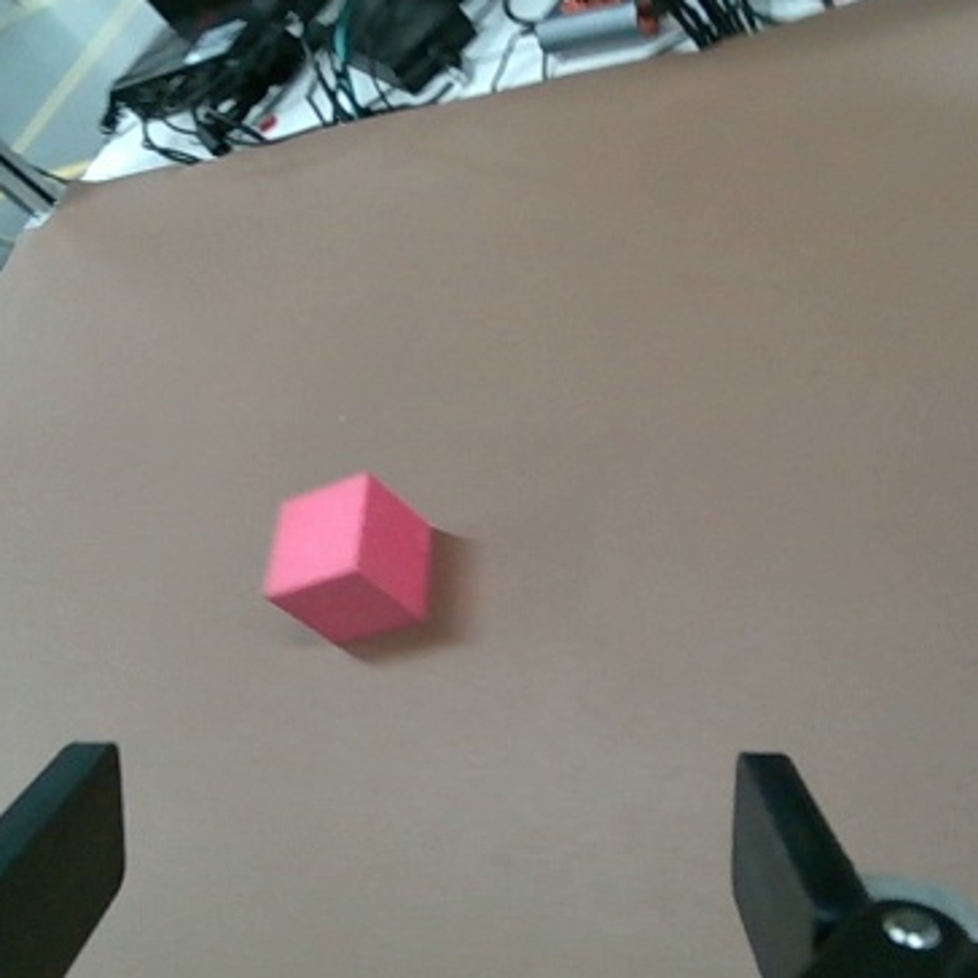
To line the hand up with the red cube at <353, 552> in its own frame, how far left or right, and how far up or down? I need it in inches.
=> 2.3 inches to the left, 1.4 inches down.
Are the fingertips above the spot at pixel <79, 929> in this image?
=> Yes.
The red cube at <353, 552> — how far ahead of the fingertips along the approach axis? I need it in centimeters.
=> 34.5 centimeters forward.
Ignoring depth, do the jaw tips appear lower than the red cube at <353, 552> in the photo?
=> Yes.
